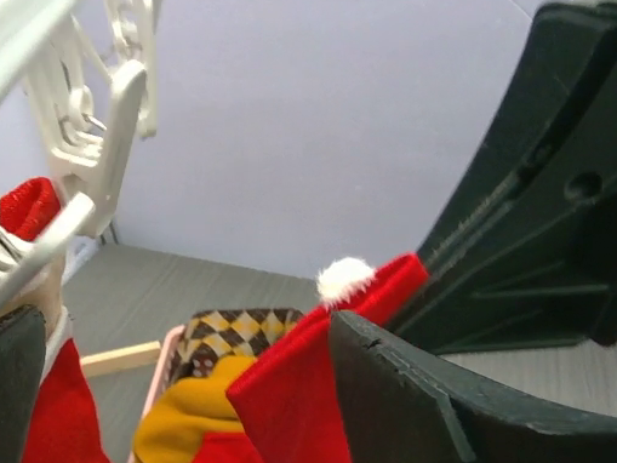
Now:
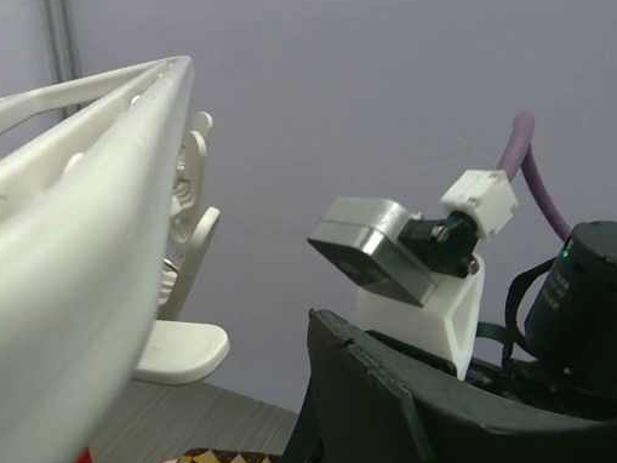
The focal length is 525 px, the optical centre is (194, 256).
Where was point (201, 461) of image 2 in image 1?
[209, 320]
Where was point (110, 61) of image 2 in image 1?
out of view
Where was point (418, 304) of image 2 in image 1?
moved
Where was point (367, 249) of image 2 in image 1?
moved
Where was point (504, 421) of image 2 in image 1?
on the gripper
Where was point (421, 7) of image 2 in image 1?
out of view
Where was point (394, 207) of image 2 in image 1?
moved
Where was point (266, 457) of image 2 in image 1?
[271, 311]
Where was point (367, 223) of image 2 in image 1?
moved
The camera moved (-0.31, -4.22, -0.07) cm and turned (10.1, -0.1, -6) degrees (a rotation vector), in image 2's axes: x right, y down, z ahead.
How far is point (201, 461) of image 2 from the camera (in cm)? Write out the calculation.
In image 1: (209, 320)
Lens distortion: small
Without the rotation = (209, 320) rotated by (-10.1, 0.1, 6) degrees = (199, 418)
Shift in y = 418 - 461 = -43 px
Pixels from centre = 418 - 256 = 162 px
Depth = (focal length * move down - pixels from centre * move ahead) / shift = (525 * (-4.22) - 162 * (-0.07)) / (-43) = (-2215.5 - (-11.34)) / (-43) = -2204.16 / (-43) = 51.3 cm
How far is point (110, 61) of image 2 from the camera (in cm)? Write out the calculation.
In image 1: out of view, so can't triangulate
Depth: about 69.0 cm
